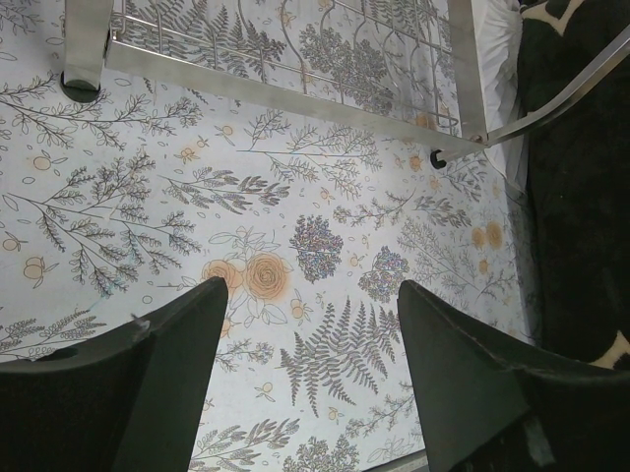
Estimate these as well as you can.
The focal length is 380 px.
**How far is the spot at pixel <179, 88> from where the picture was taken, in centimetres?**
The depth is 30.1 centimetres.

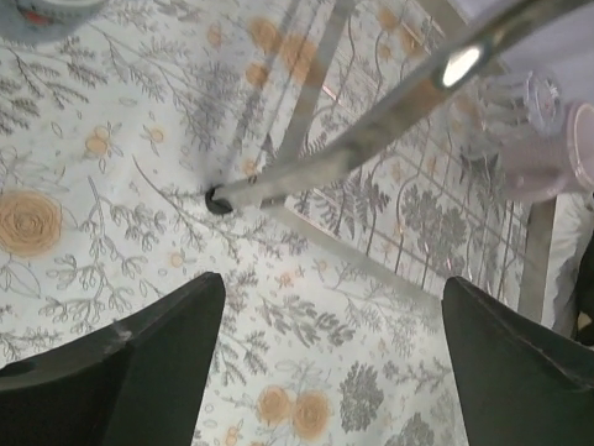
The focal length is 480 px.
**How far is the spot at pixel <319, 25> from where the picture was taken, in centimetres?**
The depth is 45.6 centimetres.

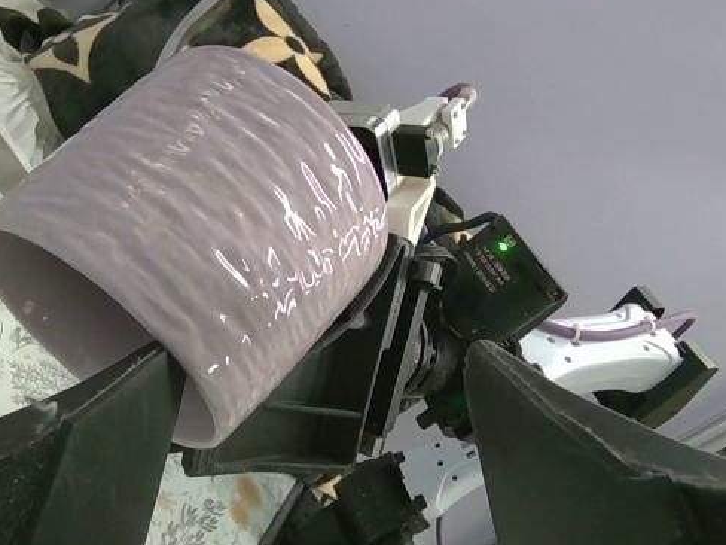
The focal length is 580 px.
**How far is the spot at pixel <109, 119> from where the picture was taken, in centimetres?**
The depth is 15.3 centimetres.

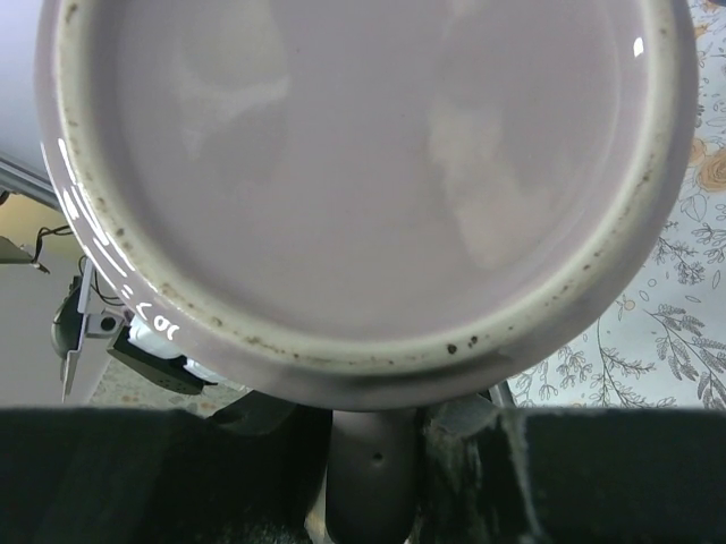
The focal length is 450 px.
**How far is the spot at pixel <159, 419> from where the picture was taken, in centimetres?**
The depth is 3.6 centimetres.

